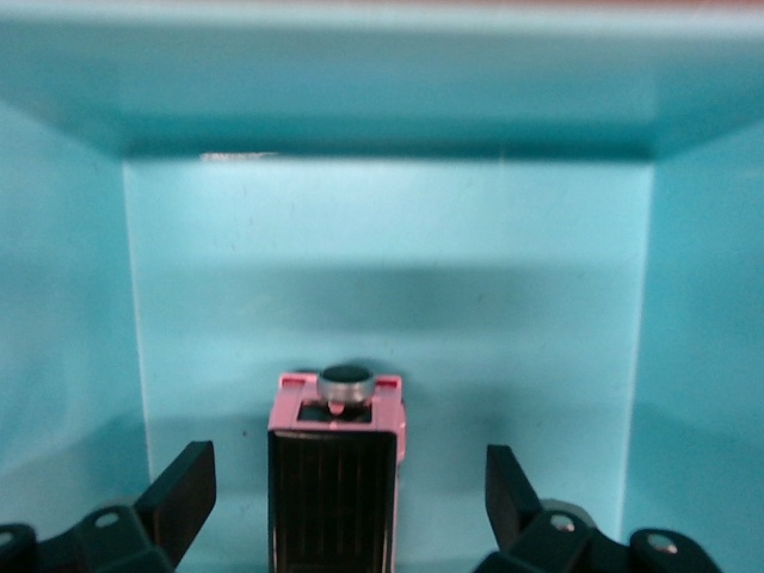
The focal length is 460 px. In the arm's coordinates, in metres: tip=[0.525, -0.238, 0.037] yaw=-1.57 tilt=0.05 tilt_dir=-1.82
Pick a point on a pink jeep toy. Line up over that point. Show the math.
Pink jeep toy: at (337, 472)
Where the gripper would land: (354, 456)
Offset right in the image ≈ -0.006 m
Offset up in the image ≈ 0.000 m
Image right, in the arm's axes = (cos(yaw), sin(yaw)) = (cos(-1.57), sin(-1.57)) = (0.001, -1.000)
Image up, in the arm's axes = (-sin(yaw), cos(yaw)) = (1.000, 0.001)
Move = offset right × image right + offset up × image up = -0.006 × (0.001, -1.000) + 0.000 × (1.000, 0.001) = (0.000, 0.006) m
Goal = tip + move = (0.525, -0.238) + (0.000, 0.006) = (0.525, -0.232) m
Distance to move = √(0.000² + 0.006²) = 0.006 m
Lined up before the move (within 0.02 m)? 0.006 < 0.02, so yes
